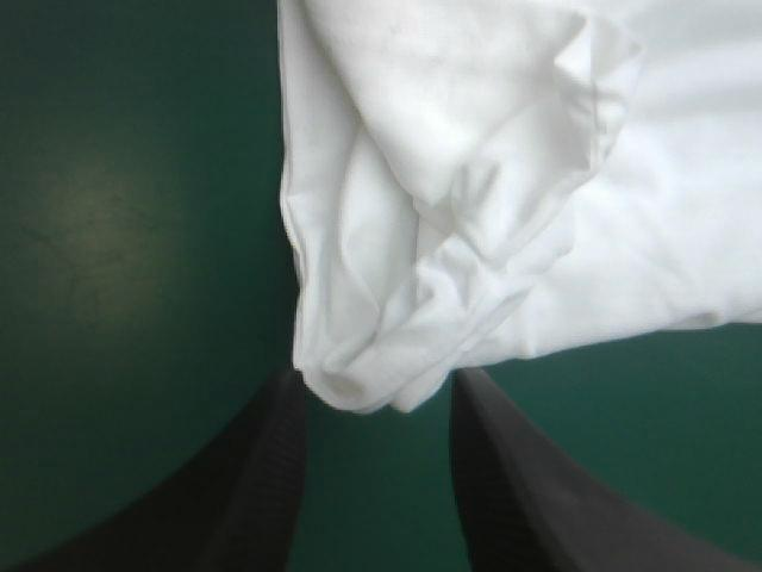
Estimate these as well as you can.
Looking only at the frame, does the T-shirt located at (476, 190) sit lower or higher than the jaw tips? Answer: The T-shirt located at (476, 190) is higher in the frame.
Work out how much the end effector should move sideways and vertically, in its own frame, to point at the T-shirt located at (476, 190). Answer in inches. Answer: The gripper should go 1.1 inches to the right and 1.2 inches up.
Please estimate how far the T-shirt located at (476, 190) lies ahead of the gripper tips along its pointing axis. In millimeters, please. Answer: About 57 millimeters.
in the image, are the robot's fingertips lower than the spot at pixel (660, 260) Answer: Yes.
